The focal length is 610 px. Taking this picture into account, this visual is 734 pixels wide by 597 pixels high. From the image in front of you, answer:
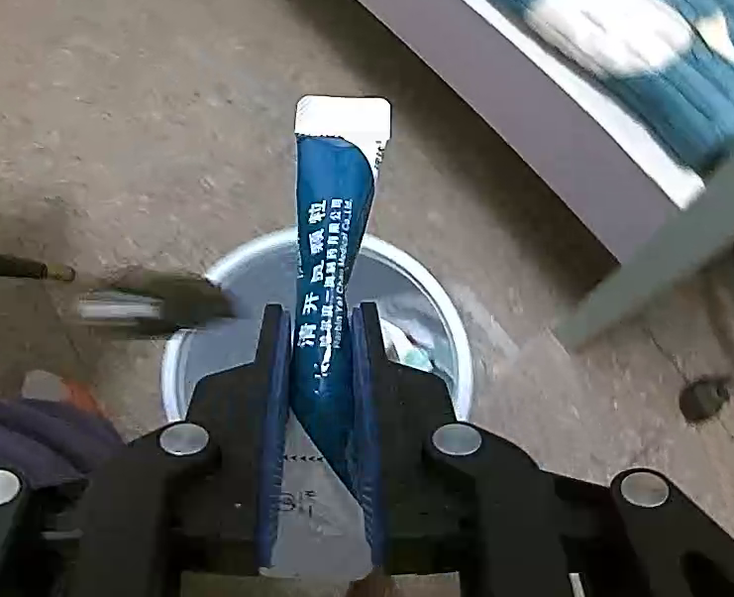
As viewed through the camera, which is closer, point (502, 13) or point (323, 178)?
point (323, 178)

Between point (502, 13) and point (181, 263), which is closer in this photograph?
point (502, 13)

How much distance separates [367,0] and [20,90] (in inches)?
27.11

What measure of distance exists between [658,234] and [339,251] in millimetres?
314

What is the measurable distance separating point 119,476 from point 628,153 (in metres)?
0.35

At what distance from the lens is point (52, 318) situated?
78.1cm

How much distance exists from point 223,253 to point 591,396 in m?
0.50

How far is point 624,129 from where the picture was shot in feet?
1.12

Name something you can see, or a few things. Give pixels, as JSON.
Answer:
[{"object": "dark wrapper", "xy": [158, 302]}]

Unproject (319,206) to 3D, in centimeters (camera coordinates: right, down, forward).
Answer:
(-1.0, -1.9, 12.8)

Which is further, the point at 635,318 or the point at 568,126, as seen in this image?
the point at 635,318

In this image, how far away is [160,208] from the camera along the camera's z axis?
79.8cm

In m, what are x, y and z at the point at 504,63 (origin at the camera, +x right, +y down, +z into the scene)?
(0.098, -0.159, 0.397)

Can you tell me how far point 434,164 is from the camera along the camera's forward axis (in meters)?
0.78

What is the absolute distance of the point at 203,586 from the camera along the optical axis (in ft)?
2.30

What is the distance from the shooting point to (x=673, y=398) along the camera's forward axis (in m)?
0.69

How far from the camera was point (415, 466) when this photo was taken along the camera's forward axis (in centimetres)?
8.4

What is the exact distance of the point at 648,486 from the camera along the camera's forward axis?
0.07 m
